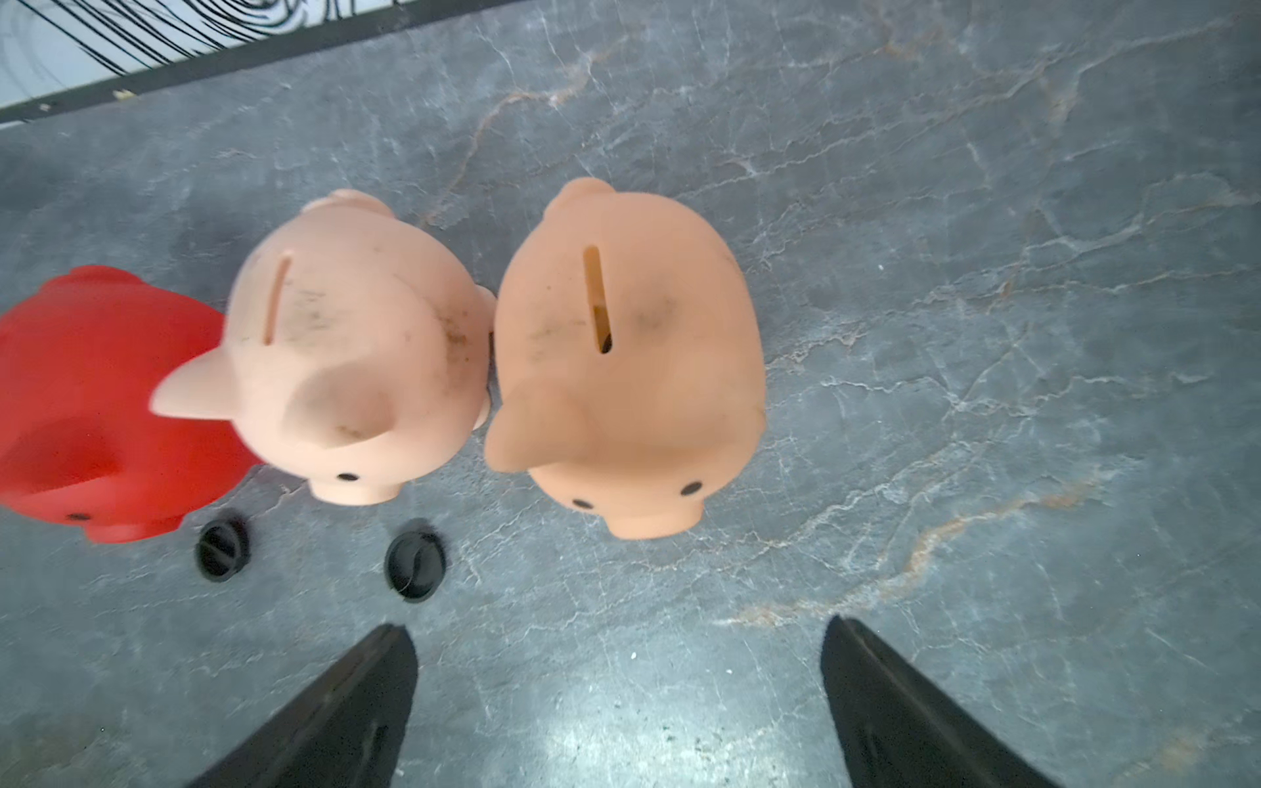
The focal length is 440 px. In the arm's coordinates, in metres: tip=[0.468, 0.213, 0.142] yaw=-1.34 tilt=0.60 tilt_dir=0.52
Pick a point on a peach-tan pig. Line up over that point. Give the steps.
Peach-tan pig: at (628, 356)
Where the gripper would land: (679, 531)
Error right in the image ≈ -0.007 m
Error up in the image ≈ 0.064 m
Image right, in the arm's axes = (cos(yaw), sin(yaw)) = (cos(-1.34), sin(-1.34)) = (0.229, -0.973)
Image up, in the arm's axes = (-sin(yaw), cos(yaw)) = (0.973, 0.229)
Move = error right × image right + error up × image up = -0.007 × (0.229, -0.973) + 0.064 × (0.973, 0.229) = (0.061, 0.021) m
New position = tip + move = (0.468, 0.213) + (0.061, 0.021) = (0.529, 0.234) m
Distance to move = √(0.061² + 0.021²) = 0.065 m
Lined up to begin with (within 0.02 m)? 0.065 ≥ 0.02, so no
